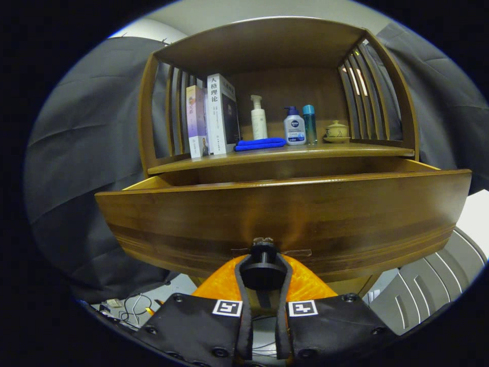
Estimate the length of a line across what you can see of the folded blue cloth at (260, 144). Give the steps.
Physical size ≈ 13.3 cm
Edge pixels: (235, 146), (286, 142)
Apparent size = √((286 − 235)² + (146 − 142)²) = 51 px
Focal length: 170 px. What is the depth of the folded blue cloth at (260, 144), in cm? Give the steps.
Depth = focal length × physical size ÷ apparent size = 170 × 13.3 ÷ 51 = 44.3 cm
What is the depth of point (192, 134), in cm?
38.1
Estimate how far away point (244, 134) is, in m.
0.562
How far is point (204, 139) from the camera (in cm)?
41.6
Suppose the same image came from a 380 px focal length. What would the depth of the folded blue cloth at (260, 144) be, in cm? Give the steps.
Depth = focal length × physical size ÷ apparent size = 380 × 13.3 ÷ 51 = 99.1 cm
